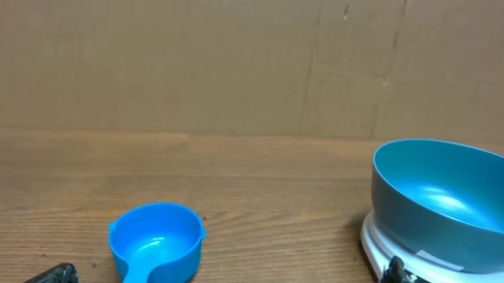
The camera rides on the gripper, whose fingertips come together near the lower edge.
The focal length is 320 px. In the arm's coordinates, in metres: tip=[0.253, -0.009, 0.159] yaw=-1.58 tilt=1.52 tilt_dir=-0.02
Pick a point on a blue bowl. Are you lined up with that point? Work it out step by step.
Blue bowl: at (458, 197)
Spot straight below the gripper: below the picture
Error right in the picture ≈ 0.268 m
Error up in the picture ≈ 0.236 m
Picture right, in the arm's axes = (cos(yaw), sin(yaw)) = (cos(-1.58), sin(-1.58)) = (-0.009, -1.000)
Picture up, in the arm's axes = (-sin(yaw), cos(yaw)) = (1.000, -0.009)
Move = error right × picture right + error up × picture up = 0.268 × (-0.009, -1.000) + 0.236 × (1.000, -0.009) = (0.234, -0.270) m
Goal = tip + move = (0.253, -0.009) + (0.234, -0.270) = (0.487, -0.279) m
Distance to move = √(0.234² + (-0.270)²) = 0.357 m
Lined up (within 0.02 m)? 0.357 ≥ 0.02, so no
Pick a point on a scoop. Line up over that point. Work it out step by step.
Scoop: at (158, 233)
Spot straight below the gripper: below the picture
Error right in the picture ≈ -0.073 m
Error up in the picture ≈ 0.196 m
Picture right, in the arm's axes = (cos(yaw), sin(yaw)) = (cos(-1.58), sin(-1.58)) = (-0.009, -1.000)
Picture up, in the arm's axes = (-sin(yaw), cos(yaw)) = (1.000, -0.009)
Move = error right × picture right + error up × picture up = -0.073 × (-0.009, -1.000) + 0.196 × (1.000, -0.009) = (0.197, 0.071) m
Goal = tip + move = (0.253, -0.009) + (0.197, 0.071) = (0.450, 0.062) m
Distance to move = √(0.197² + 0.071²) = 0.209 m
Already lined up (within 0.02 m)? 0.209 ≥ 0.02, so no
